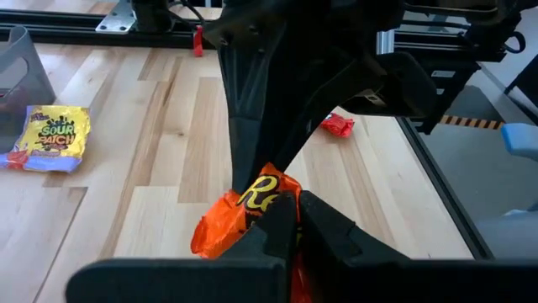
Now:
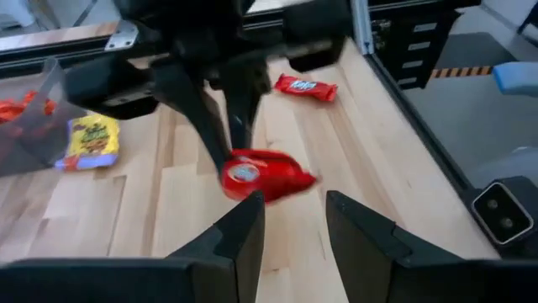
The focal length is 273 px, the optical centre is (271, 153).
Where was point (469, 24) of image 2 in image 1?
hidden
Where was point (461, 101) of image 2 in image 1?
[448, 148]
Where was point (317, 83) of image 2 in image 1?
[332, 115]
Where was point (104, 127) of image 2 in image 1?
[72, 122]
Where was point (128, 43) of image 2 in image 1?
[122, 28]
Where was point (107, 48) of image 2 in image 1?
[98, 29]
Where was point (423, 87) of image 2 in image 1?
[427, 133]
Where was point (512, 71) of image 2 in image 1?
[522, 134]
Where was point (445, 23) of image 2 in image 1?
[463, 74]
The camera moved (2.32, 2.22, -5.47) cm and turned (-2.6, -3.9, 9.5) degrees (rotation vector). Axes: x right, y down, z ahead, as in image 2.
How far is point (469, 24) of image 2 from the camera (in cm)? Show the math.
Same point in image 1: hidden, so can't triangulate
Depth ≈ 215.4 cm
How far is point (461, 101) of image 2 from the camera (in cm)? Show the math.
Same point in image 1: (448, 148)
Lens distortion: small
Without the rotation = (448, 148) rotated by (2.6, 3.9, -9.5) degrees = (472, 103)
Shift in x = 472 - 461 = 11 px
Pixels from centre = 472 - 271 = 201 px
Depth = (focal length * move right - pixels from centre * move ahead) / shift = (273 * 2.32 - 201 * (-5.47)) / 11 = (633.36 - (-1099.47)) / 11 = 1732.83 / 11 = 157.5 cm
